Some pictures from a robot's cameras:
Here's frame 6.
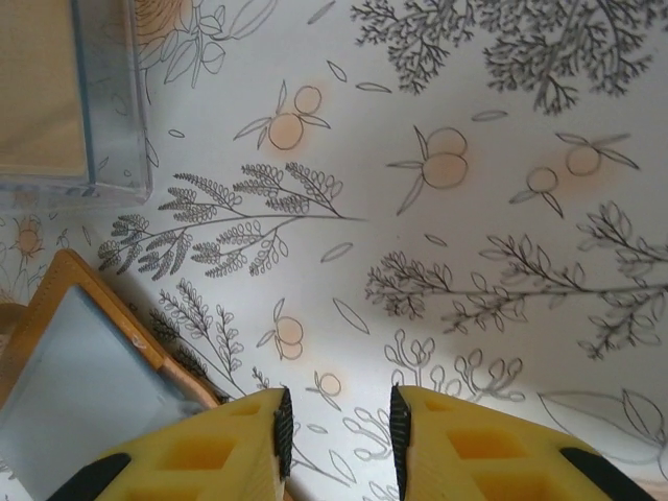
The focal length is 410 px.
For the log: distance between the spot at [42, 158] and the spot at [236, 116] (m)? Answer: The Euclidean distance from the spot at [42, 158] to the spot at [236, 116] measures 0.053 metres.
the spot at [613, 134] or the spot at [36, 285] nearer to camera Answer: Looking at the spot at [613, 134] and the spot at [36, 285], what sits nearer the lens is the spot at [613, 134].
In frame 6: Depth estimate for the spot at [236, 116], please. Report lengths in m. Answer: By my estimate, the spot at [236, 116] is 0.126 metres from the camera.
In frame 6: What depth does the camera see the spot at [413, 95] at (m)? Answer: From the lens, the spot at [413, 95] is about 0.104 metres away.
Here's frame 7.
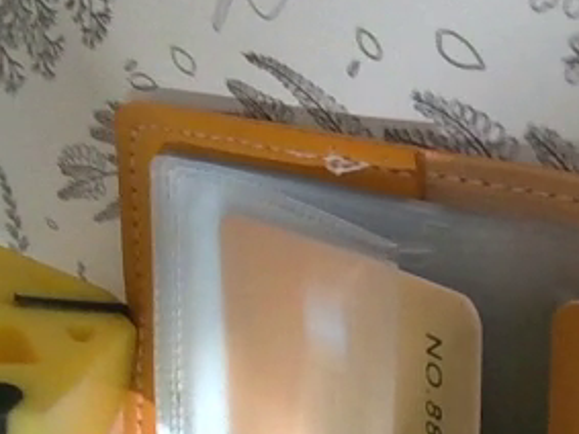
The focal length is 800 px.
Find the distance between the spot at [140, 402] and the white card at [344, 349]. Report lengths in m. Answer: The 3D distance between the spot at [140, 402] and the white card at [344, 349] comes to 0.057 metres.
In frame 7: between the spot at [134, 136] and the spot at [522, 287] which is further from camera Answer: Between the spot at [134, 136] and the spot at [522, 287], the greater distance from the camera belongs to the spot at [134, 136].
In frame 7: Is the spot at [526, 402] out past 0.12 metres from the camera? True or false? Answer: false
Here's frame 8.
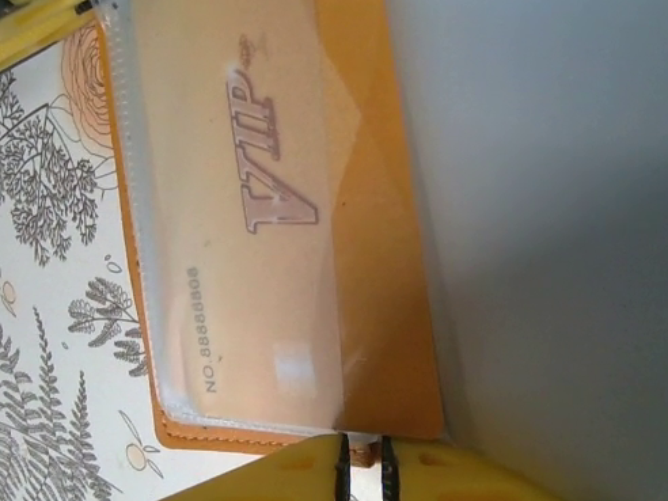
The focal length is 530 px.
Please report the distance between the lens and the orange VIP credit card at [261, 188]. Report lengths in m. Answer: Measured from the camera, the orange VIP credit card at [261, 188] is 0.100 metres away.
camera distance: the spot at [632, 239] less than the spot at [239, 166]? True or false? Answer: true
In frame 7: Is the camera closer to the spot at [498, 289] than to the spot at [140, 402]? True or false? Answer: true
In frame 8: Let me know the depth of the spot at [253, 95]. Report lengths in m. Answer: From the lens, the spot at [253, 95] is about 0.098 metres away.
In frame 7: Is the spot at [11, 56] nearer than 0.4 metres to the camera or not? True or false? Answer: true
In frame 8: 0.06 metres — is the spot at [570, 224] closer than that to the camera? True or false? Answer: false
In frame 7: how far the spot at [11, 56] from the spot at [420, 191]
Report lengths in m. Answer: The spot at [11, 56] and the spot at [420, 191] are 0.091 metres apart.
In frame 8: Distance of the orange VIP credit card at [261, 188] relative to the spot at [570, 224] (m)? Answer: Measured point to point, the spot at [570, 224] and the orange VIP credit card at [261, 188] are 0.055 metres apart.
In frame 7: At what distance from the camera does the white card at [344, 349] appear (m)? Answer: Seen from the camera, the white card at [344, 349] lies at a depth of 0.099 metres.
